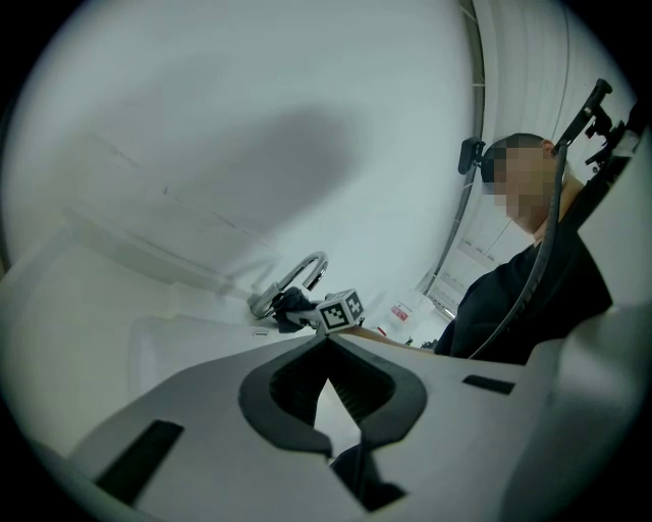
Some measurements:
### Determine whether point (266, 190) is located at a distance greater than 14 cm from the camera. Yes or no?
Yes.

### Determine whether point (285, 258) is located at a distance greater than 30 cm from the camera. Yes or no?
Yes.

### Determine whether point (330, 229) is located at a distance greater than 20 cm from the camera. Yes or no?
Yes.

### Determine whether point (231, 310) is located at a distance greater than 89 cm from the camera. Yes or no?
No.

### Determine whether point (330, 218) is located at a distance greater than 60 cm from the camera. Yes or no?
No.

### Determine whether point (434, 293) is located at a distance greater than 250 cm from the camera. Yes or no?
Yes.

